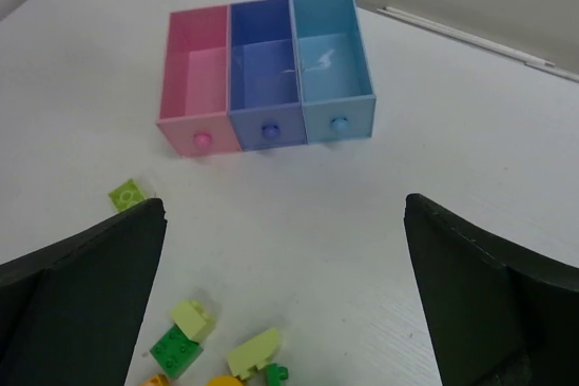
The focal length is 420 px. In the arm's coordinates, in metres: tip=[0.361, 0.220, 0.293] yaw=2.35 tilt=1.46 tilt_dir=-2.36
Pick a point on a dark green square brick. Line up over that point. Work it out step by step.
Dark green square brick: at (175, 350)
Going straight down, the gripper lands at: (320, 340)
Offset right in the image ~ -0.126 m
Offset up in the image ~ -0.008 m
Image right, in the arm's axes = (cos(yaw), sin(yaw)) = (cos(2.35), sin(2.35)) = (-0.703, 0.711)
Image up, in the arm's axes = (-sin(yaw), cos(yaw)) = (-0.711, -0.703)
Move = offset right * image right + offset up * image up = -0.126 * (-0.703, 0.711) + (-0.008) * (-0.711, -0.703) = (0.094, -0.084) m
New position = tip + move = (0.361, 0.220) + (0.094, -0.084) = (0.455, 0.136) m
Length of the move = sqrt(0.094**2 + (-0.084)**2) = 0.126 m
Already lined up (within 0.02 m)? 0.126 >= 0.02, so no
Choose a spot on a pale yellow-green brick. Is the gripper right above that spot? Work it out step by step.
Pale yellow-green brick: at (189, 315)
Going straight down, the gripper lands at: (320, 340)
Offset right in the image ~ -0.113 m
Offset up in the image ~ 0.018 m
Image right, in the arm's axes = (cos(yaw), sin(yaw)) = (cos(2.35), sin(2.35)) = (-0.703, 0.711)
Image up, in the arm's axes = (-sin(yaw), cos(yaw)) = (-0.711, -0.703)
Move = offset right * image right + offset up * image up = -0.113 * (-0.703, 0.711) + 0.018 * (-0.711, -0.703) = (0.067, -0.093) m
New position = tip + move = (0.361, 0.220) + (0.067, -0.093) = (0.428, 0.127) m
Length of the move = sqrt(0.067**2 + (-0.093)**2) = 0.115 m
Lined up (within 0.02 m)? 0.115 >= 0.02, so no
